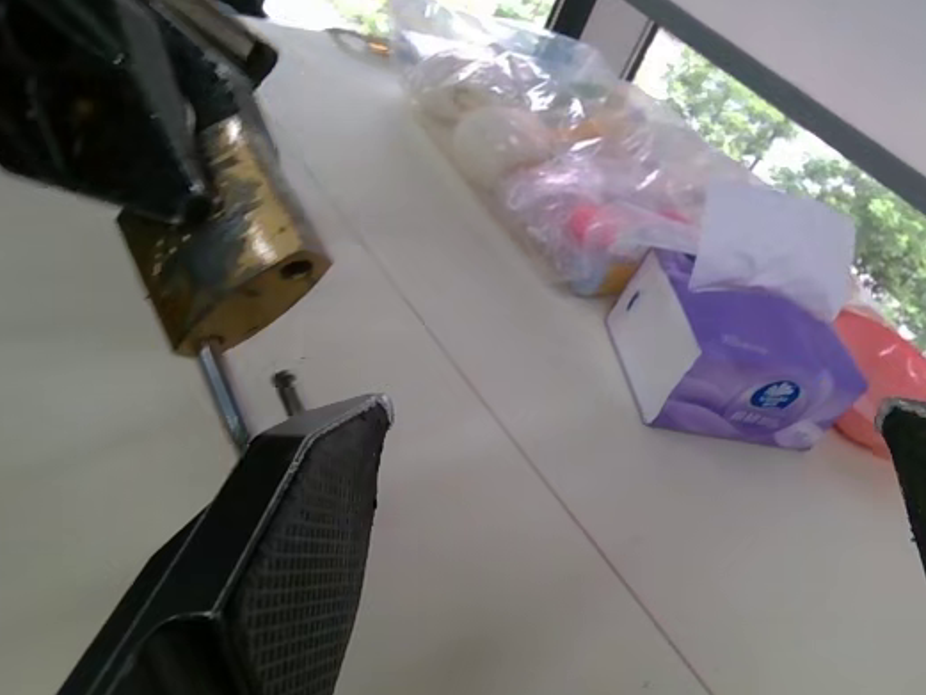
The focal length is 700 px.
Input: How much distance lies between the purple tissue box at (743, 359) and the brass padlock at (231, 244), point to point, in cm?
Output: 33 cm
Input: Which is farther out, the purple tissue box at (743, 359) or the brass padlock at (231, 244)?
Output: The purple tissue box
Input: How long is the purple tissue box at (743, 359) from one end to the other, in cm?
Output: 16 cm
